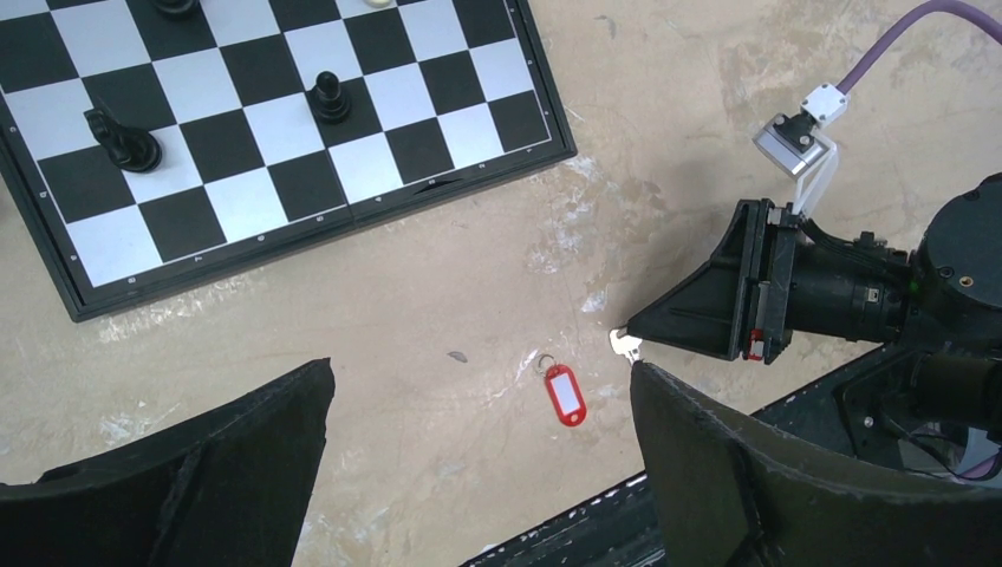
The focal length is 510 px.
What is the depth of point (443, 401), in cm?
35.3
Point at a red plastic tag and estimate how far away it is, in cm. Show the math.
Pixel: (561, 383)
Endpoints: (554, 365), (577, 426)
Size in pixels = sqrt((577 - 554)^2 + (426 - 365)^2) = 65 px
Physical size ≈ 5.0 cm
Depth = focal length * physical size / size in pixels = 510 * 5.0 / 65 = 39.2 cm
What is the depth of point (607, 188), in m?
0.385
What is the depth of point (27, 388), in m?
0.285
